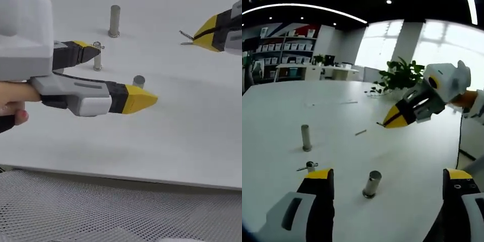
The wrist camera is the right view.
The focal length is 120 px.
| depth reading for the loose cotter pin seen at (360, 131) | 39.1 centimetres |
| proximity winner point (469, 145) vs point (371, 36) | point (469, 145) |
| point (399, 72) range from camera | 83.5 centimetres |
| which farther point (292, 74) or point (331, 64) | point (292, 74) |
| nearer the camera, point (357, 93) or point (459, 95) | point (459, 95) |
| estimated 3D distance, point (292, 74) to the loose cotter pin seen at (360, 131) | 492.1 centimetres |
